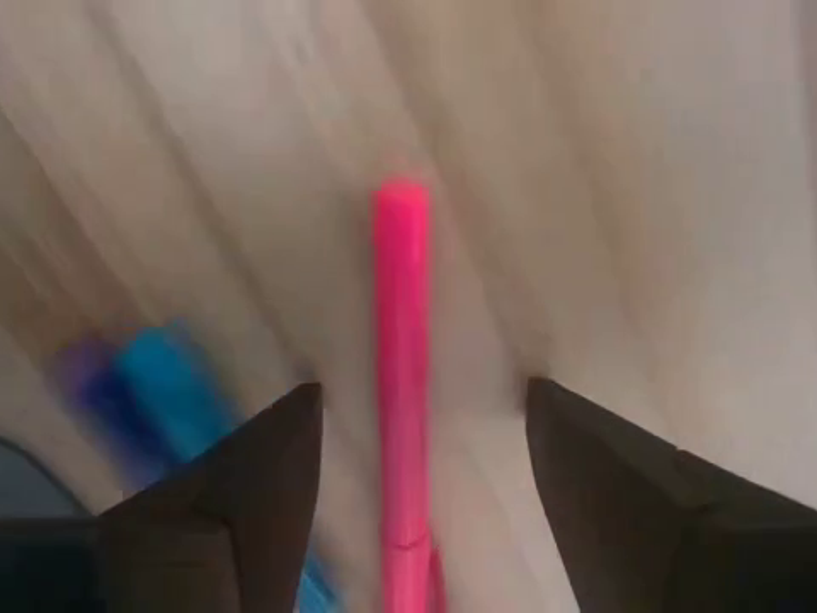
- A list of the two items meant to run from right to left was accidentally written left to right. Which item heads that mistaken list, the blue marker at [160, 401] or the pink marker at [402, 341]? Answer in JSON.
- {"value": "the blue marker"}
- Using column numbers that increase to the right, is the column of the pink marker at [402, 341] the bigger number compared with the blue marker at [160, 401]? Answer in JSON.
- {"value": "yes"}
